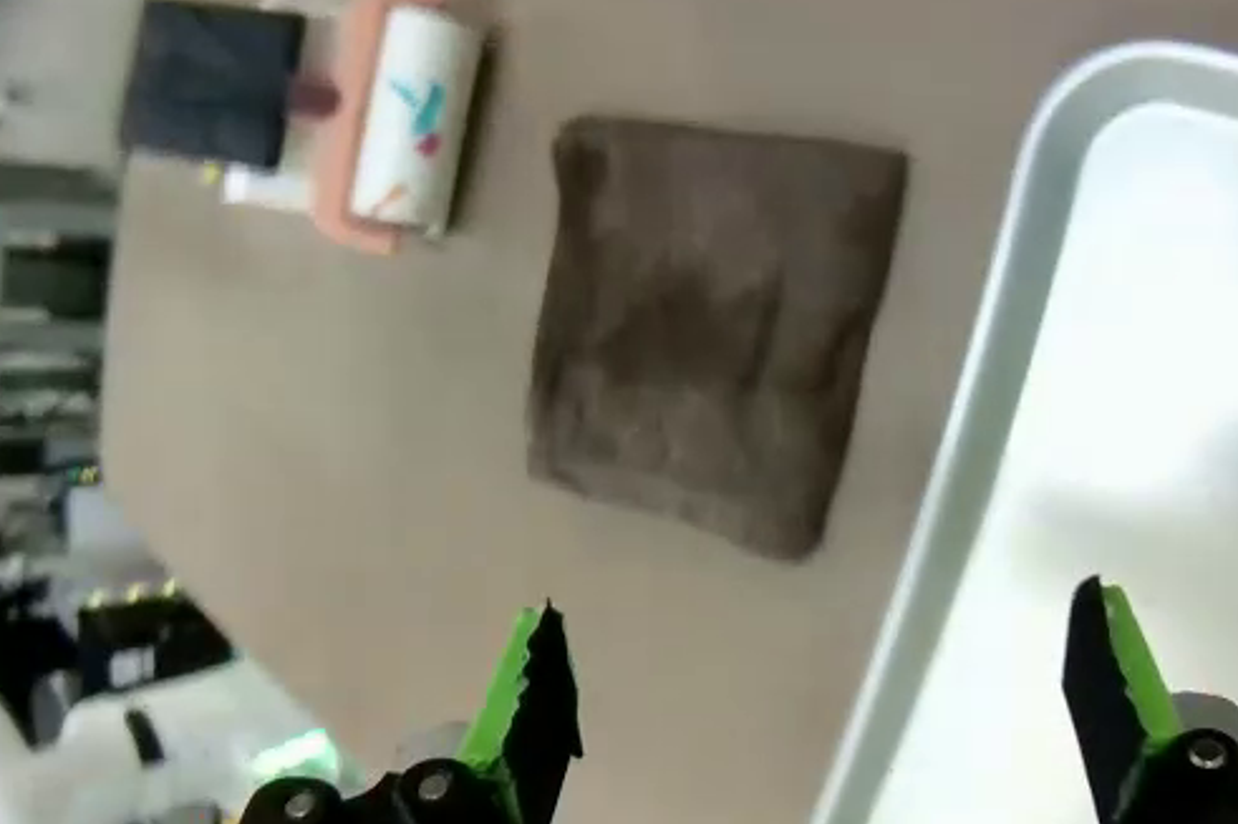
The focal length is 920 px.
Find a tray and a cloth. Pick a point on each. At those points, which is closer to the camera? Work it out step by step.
Tray: at (1203, 354), depth ≈ 26.3 cm
Cloth: at (712, 323), depth ≈ 36.6 cm
Comparison: 26.3 < 36.6
Answer: tray
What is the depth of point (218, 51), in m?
0.402
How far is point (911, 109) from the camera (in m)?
0.325
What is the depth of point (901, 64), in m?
0.327
